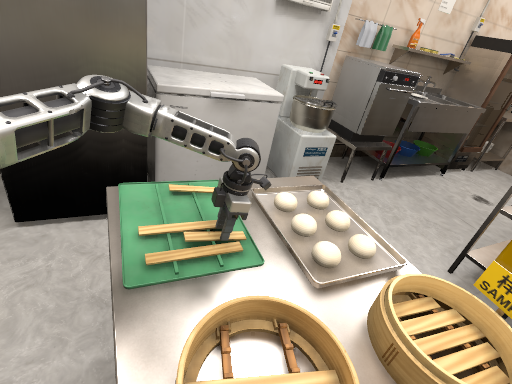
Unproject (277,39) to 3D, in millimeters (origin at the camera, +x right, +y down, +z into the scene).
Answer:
(188, -1332, 2530)

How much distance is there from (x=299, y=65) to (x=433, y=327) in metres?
2.614

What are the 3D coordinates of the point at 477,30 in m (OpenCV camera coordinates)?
(2.589, -1.888, 3.386)

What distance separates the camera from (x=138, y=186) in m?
0.864

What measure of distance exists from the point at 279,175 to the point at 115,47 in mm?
1692

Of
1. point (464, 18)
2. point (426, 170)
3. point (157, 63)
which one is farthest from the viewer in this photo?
point (426, 170)

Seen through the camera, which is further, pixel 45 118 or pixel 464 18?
pixel 464 18

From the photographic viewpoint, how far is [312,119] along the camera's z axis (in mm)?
2387

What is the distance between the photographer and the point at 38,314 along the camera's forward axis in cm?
128.8

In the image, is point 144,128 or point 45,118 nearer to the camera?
point 45,118

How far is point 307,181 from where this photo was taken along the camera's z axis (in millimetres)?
1116

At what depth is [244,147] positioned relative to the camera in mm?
593

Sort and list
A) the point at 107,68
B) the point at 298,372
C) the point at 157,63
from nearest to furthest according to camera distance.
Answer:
the point at 298,372
the point at 107,68
the point at 157,63

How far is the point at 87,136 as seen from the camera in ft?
5.135

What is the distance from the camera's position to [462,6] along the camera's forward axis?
10.391 feet

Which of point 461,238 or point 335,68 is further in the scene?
point 335,68

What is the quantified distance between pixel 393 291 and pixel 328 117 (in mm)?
1990

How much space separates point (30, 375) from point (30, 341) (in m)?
0.147

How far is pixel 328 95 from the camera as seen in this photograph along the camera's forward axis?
3078 millimetres

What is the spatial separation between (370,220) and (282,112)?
1.238 meters

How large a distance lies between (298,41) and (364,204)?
1614 millimetres

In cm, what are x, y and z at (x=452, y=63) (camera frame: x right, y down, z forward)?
(238.0, -155.6, 350.9)

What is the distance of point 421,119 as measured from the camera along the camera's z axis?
2.959m
